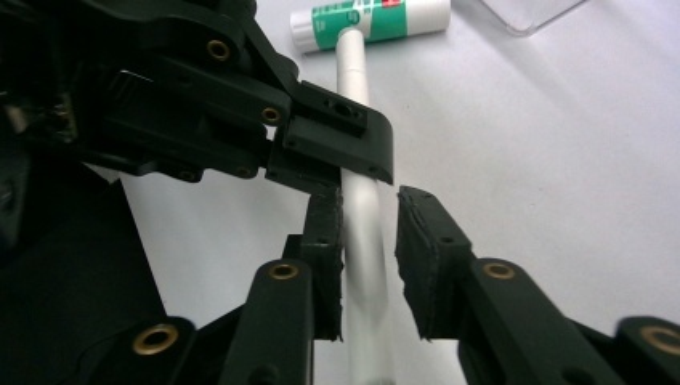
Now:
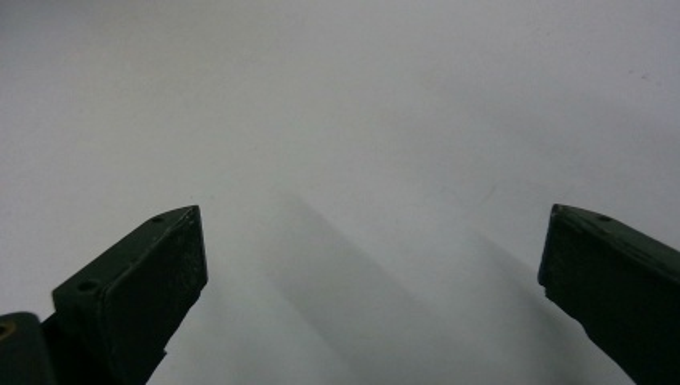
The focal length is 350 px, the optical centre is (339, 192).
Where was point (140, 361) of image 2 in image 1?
on the gripper
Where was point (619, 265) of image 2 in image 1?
on the gripper
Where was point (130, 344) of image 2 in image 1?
on the gripper
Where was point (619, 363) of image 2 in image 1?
on the gripper
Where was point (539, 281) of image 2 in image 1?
on the gripper
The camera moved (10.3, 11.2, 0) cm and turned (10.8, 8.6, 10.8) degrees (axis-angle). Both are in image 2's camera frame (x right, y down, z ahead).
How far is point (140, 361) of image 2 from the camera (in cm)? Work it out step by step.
Match in image 1: it moves with the camera, so can't triangulate
Estimated depth ≈ 6.3 cm
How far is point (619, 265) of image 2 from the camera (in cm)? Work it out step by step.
Match in image 1: it moves with the camera, so can't triangulate
Estimated depth ≈ 6.5 cm
